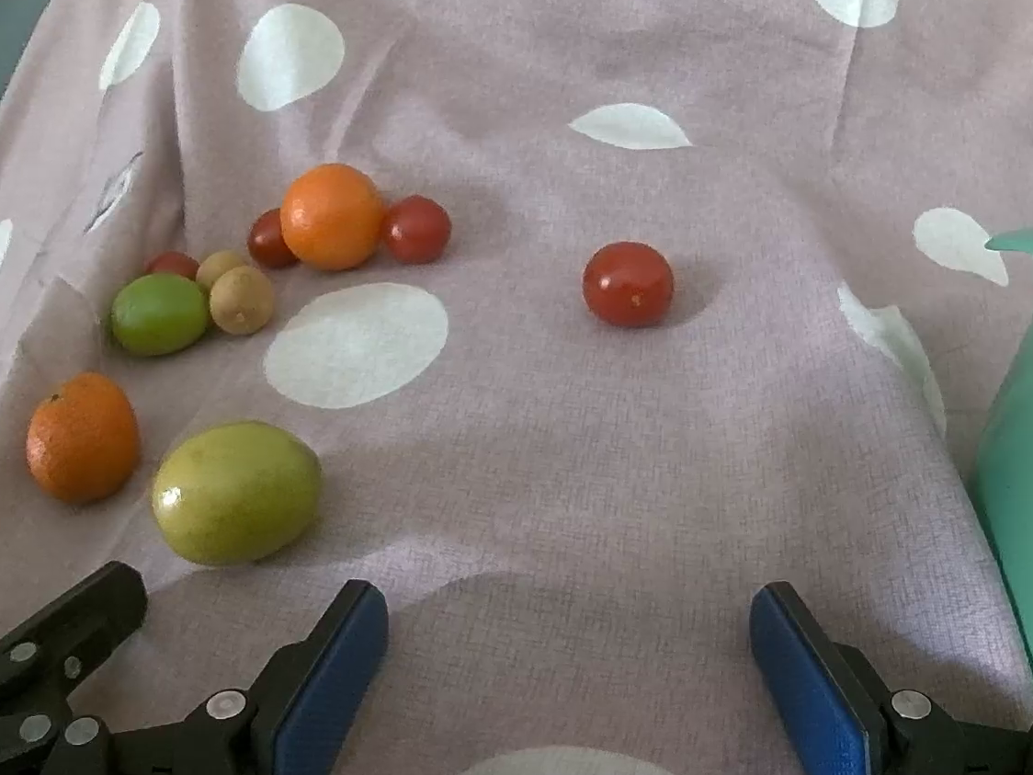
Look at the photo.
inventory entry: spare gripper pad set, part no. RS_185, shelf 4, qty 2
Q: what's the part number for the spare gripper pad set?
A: the part number is RS_185.
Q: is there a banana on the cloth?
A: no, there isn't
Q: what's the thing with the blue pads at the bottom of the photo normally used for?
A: it's a gripper, used for grabbing and holding things.
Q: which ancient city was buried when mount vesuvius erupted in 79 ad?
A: pompeii was buried by that eruption, along with nearby herculaneum.
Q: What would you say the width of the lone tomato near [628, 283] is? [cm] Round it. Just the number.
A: 3
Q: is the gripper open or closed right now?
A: the gripper is open.
